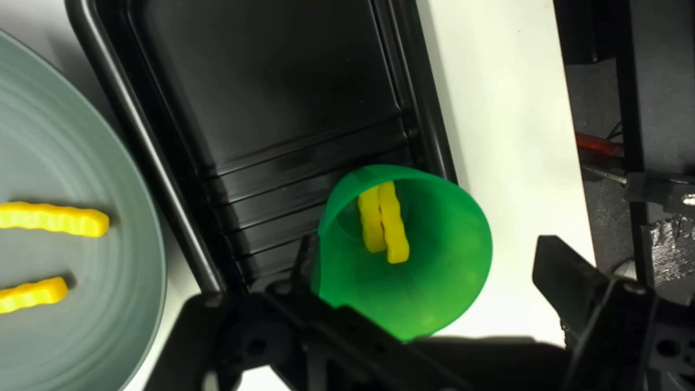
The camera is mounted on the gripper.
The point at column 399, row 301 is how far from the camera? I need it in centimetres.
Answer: I'd estimate 20.0 centimetres.
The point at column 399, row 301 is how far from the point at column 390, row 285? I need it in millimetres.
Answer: My estimate is 13 millimetres.
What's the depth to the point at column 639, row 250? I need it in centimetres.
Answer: Around 27.2 centimetres.
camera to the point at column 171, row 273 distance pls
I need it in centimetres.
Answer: The camera is 24.8 centimetres from the point at column 171, row 273.
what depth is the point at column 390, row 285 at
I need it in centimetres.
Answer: Estimated at 21.1 centimetres.
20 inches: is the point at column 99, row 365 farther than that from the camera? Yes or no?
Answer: No.
